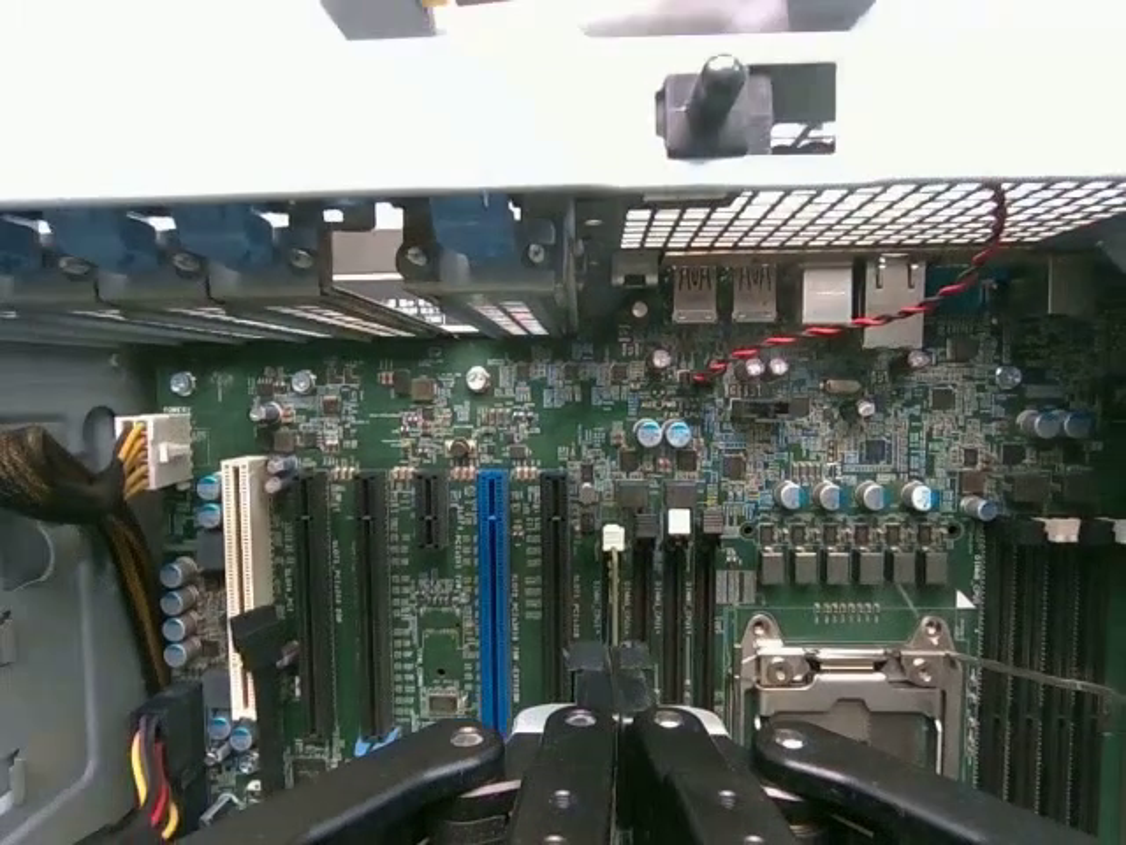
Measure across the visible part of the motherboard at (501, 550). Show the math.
Physical size ≈ 30.1 cm
Edge pixels: (166, 550), (1074, 550)
Size in the image = 1074 - 166 = 908 px
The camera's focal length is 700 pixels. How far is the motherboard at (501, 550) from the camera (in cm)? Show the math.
Distance from the camera = focal length · physical size / size in the image = 700 · 30.1 / 908 = 23.2 cm
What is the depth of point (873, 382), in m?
0.223
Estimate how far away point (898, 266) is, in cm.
19.2
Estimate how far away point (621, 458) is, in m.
0.227
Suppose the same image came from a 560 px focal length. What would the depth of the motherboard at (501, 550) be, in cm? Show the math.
Distance from the camera = focal length · physical size / size in the image = 560 · 30.1 / 908 = 18.6 cm
